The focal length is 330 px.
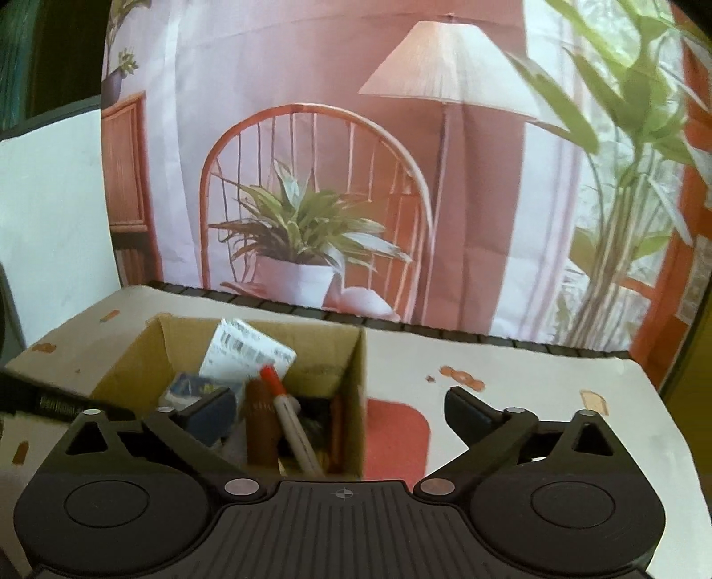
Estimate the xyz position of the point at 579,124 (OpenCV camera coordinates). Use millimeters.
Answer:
(315, -246, 302)

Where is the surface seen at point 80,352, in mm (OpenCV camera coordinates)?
(-403, 64, 400)

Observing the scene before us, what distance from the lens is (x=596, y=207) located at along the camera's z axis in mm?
344

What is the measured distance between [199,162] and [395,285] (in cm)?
40.3

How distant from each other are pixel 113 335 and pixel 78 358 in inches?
3.01

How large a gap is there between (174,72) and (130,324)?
1.525ft

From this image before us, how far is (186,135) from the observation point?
494mm

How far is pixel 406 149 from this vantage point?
40.6 centimetres

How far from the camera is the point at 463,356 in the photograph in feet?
1.42

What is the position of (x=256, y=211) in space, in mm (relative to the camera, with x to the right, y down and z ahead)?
(-139, -166, 526)

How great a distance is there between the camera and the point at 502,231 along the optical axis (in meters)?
0.41

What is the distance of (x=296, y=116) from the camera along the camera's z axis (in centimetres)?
42.9

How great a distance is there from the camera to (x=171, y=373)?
1.027 feet

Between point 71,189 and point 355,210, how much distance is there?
116.7cm

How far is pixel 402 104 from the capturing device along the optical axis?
0.38 metres

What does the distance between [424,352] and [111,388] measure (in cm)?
37.6

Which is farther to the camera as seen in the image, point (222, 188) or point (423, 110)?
point (222, 188)

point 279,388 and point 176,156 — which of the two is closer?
point 279,388

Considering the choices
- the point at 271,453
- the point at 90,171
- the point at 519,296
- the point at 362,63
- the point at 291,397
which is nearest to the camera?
the point at 271,453

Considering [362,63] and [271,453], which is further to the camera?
[362,63]

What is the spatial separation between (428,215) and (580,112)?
0.28 metres

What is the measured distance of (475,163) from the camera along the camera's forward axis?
1.261 ft

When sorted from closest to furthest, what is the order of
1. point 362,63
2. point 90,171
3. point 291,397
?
point 291,397, point 362,63, point 90,171
